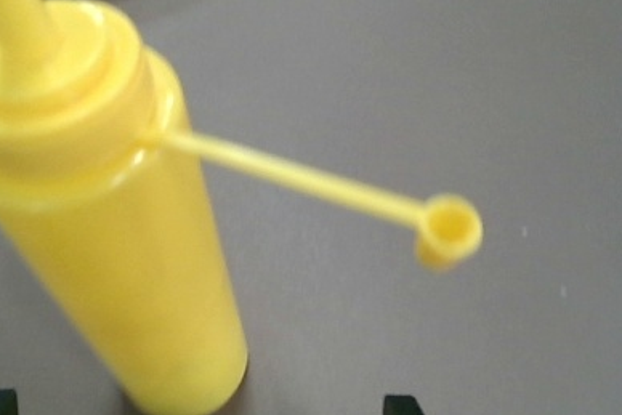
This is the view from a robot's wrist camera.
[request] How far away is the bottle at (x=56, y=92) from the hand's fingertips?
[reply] 9.8 centimeters.
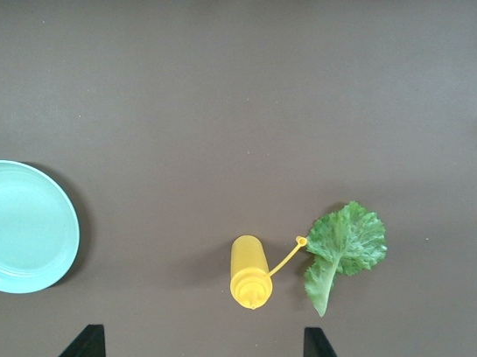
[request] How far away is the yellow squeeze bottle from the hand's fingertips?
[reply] 20.9 centimeters.
